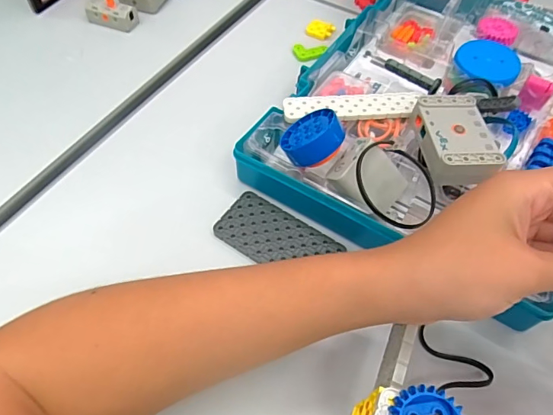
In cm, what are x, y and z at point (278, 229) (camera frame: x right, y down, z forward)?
(0.2, 1.8, 35.3)

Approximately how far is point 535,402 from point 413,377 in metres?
0.085

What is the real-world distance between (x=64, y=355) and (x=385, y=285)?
0.545ft

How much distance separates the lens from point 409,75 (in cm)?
41.5

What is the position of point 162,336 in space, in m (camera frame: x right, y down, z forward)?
(-0.058, 0.066, 0.222)

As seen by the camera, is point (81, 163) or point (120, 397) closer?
point (120, 397)

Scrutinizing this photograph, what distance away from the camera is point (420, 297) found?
212 millimetres

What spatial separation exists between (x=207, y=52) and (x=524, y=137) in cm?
33.1

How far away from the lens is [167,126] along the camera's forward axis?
419mm

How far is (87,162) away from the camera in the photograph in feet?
1.285

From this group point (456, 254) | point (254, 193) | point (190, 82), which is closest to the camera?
point (456, 254)

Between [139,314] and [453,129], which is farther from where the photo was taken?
[453,129]

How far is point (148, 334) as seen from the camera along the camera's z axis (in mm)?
221

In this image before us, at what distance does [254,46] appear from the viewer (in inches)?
18.86

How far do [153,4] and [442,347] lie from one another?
1.532 ft

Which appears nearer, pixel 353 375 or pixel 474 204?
pixel 474 204

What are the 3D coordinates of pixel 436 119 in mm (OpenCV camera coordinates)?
(127, -70, 344)

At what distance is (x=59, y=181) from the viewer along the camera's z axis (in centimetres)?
37.8

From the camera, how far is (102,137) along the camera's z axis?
0.404 meters

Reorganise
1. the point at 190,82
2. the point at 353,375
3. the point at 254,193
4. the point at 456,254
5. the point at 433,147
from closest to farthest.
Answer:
1. the point at 456,254
2. the point at 353,375
3. the point at 433,147
4. the point at 254,193
5. the point at 190,82

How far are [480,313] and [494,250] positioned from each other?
0.031 metres

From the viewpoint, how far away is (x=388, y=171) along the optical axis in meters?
0.335
